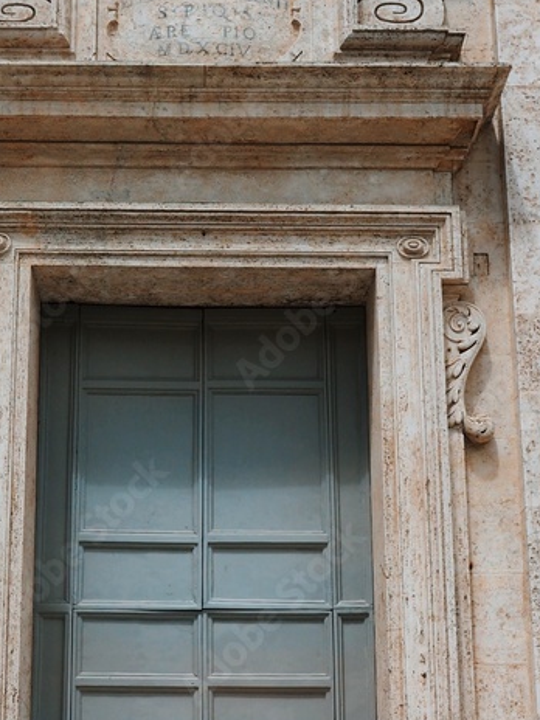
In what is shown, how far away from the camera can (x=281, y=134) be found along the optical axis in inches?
356

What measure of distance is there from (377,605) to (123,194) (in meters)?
2.59

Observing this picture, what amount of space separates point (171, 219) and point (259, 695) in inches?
102

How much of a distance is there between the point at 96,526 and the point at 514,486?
7.37 ft

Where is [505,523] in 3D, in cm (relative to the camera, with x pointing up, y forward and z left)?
(-85, 875, -123)

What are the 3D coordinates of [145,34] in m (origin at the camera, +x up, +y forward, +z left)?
(1.83, 9.35, 0.70)

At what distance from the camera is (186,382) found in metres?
9.29

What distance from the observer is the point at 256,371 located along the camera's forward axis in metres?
9.33

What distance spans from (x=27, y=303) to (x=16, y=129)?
958mm

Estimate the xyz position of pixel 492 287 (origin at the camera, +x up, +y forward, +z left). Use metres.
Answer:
(0.39, 9.13, -1.21)

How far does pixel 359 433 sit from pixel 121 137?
2.08 meters

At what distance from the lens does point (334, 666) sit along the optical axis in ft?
29.1

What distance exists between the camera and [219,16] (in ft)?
30.8

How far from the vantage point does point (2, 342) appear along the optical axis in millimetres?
8719

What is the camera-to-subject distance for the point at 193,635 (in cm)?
891

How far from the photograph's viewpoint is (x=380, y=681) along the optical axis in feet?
28.2

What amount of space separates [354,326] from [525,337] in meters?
0.99

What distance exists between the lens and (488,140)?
934 cm
